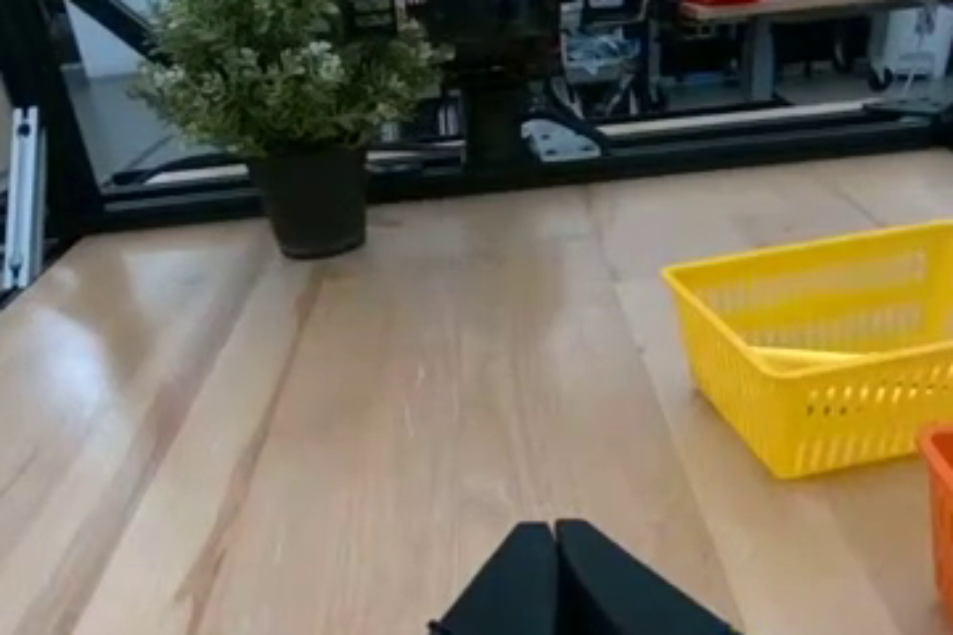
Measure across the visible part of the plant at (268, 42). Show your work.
Physical span ~ 16.6 cm
Edges: (157, 42), (424, 42)
Apparent span = 424 - 157 = 267 px
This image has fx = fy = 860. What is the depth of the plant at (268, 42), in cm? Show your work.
Distance = focal length * physical span / apparent span = 860 * 16.6 / 267 = 53.5 cm
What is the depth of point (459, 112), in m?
0.700
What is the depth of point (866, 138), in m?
0.692
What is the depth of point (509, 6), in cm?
48.2
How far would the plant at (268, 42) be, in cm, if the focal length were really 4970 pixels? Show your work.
Distance = focal length * physical span / apparent span = 4970 * 16.6 / 267 = 309.0 cm
